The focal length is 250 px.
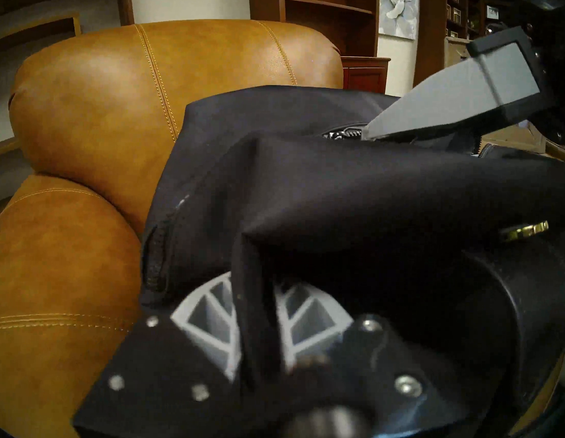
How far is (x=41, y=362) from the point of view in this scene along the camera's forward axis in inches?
5.08

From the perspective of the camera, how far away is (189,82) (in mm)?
417

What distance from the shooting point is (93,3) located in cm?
87.2

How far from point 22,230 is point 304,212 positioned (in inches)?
14.30

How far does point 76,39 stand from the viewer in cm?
35.4

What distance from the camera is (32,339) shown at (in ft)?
0.455

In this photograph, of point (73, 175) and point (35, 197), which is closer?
point (35, 197)

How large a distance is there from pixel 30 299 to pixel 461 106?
0.325 metres

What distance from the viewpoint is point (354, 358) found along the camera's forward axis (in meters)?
0.065

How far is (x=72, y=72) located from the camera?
0.334 meters

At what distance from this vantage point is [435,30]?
2.295 m

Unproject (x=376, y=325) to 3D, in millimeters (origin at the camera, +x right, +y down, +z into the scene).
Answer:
(29, 32, 75)

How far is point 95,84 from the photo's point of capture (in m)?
0.349

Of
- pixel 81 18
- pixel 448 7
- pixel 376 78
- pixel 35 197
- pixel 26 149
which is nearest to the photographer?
pixel 35 197

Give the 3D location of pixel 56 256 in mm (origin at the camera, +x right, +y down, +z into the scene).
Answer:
(-239, 43, 223)

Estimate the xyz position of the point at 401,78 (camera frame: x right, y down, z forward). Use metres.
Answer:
(1.350, -1.549, 2.600)

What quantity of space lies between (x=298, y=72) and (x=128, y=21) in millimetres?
947

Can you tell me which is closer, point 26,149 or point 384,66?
point 26,149

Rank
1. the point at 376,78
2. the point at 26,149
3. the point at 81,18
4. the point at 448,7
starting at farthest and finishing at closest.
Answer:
1. the point at 448,7
2. the point at 376,78
3. the point at 81,18
4. the point at 26,149

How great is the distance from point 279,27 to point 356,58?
3.977ft

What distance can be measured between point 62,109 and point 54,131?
0.138ft

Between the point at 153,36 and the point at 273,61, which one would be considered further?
the point at 273,61

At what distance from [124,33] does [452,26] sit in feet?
12.102
